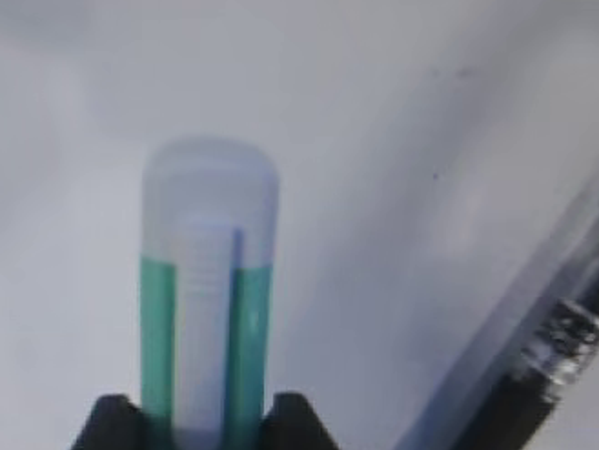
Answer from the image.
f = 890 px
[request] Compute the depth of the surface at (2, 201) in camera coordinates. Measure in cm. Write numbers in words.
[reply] nineteen centimetres
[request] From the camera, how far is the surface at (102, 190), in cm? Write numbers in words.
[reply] nineteen centimetres
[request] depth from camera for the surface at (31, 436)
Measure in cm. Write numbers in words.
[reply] twenty centimetres
